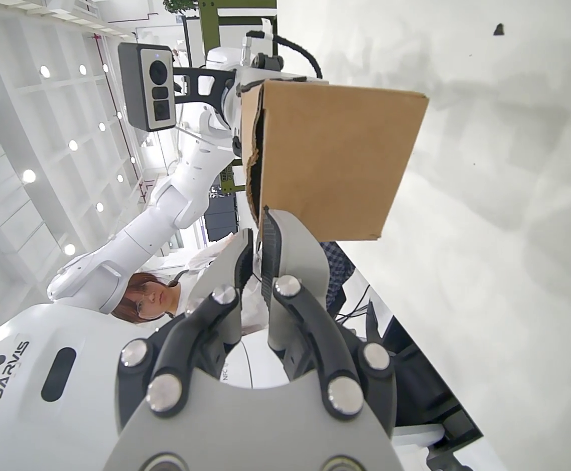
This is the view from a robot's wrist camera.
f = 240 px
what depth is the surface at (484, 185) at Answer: about 184mm
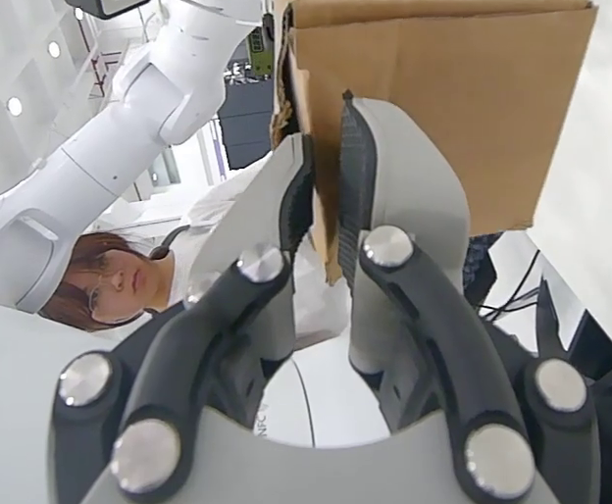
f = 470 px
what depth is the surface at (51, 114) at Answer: about 5708mm
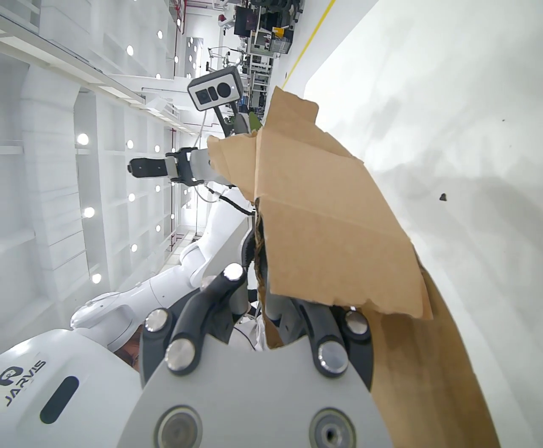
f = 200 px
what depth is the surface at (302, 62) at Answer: about 2410mm
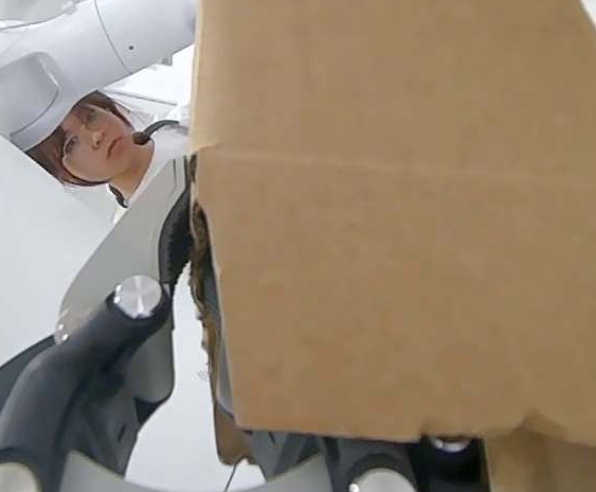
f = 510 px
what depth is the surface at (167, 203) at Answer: about 104mm
